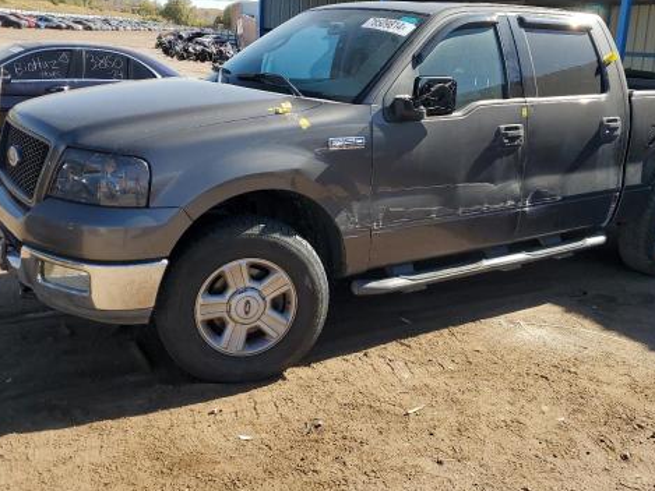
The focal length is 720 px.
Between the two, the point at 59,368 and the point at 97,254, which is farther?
the point at 59,368

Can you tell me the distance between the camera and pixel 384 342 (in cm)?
438

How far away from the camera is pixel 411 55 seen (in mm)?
4013

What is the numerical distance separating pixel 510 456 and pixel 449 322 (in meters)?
1.53

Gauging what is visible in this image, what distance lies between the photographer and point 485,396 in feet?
12.4

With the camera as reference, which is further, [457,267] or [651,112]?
[651,112]

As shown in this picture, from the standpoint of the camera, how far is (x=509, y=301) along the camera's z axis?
16.9ft

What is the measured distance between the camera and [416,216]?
4.05 meters

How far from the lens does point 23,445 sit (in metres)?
3.18

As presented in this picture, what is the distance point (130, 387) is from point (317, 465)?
1130 mm

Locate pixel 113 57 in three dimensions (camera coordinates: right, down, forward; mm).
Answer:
(-2733, -2408, 9227)

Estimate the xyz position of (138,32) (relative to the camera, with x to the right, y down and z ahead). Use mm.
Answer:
(-18688, -21148, 71291)

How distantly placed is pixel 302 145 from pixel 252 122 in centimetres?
28

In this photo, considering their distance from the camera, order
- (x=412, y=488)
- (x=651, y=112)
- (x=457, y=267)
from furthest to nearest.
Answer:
(x=651, y=112) > (x=457, y=267) > (x=412, y=488)

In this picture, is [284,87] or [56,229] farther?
[284,87]

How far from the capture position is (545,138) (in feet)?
14.9

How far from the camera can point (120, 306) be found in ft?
10.9

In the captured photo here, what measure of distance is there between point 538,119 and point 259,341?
226 cm

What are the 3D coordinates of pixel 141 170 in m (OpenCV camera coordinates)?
(-0.83, -0.34, 3.26)

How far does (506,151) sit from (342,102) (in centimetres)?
114

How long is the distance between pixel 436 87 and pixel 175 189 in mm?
1516

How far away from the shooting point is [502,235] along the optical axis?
14.8 feet

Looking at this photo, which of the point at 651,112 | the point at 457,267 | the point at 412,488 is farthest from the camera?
the point at 651,112
